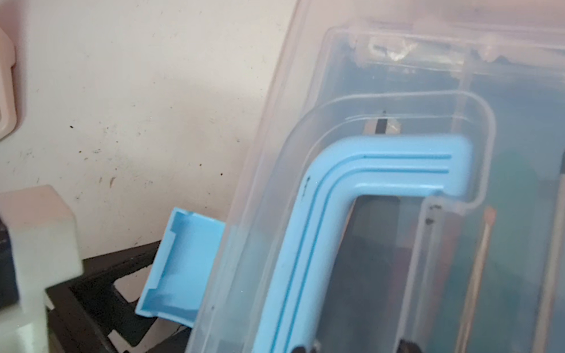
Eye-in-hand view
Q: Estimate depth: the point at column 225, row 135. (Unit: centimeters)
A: roughly 31 cm
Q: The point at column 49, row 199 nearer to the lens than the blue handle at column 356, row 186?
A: no
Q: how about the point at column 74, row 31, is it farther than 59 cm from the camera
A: no
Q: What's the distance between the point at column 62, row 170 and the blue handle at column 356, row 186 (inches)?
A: roughly 13 in
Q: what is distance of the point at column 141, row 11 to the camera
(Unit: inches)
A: roughly 15 in
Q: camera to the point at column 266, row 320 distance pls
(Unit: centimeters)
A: roughly 14 cm
